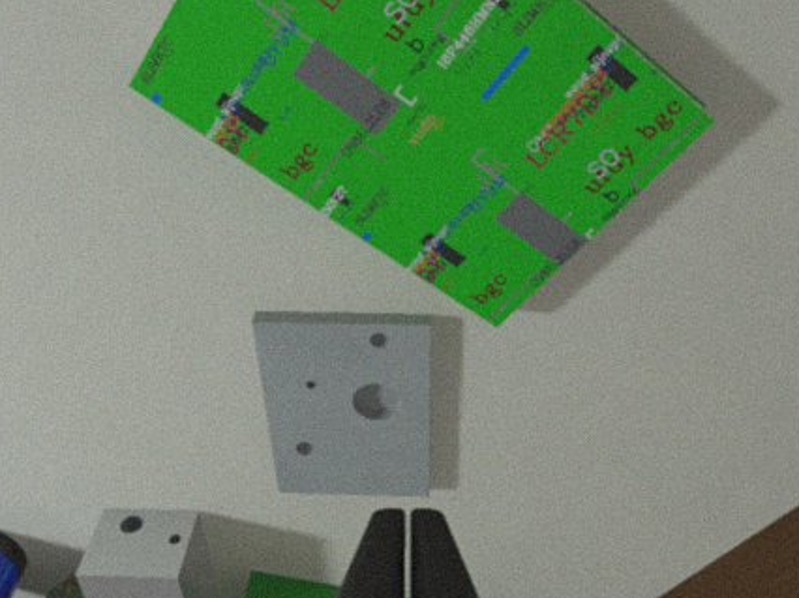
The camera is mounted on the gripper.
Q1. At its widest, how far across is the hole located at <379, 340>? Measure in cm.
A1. 1

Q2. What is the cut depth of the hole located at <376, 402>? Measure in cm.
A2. 1

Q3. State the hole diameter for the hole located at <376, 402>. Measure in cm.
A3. 3

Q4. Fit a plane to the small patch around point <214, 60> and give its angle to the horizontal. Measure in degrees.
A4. 0

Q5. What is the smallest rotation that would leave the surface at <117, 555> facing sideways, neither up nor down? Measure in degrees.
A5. 0

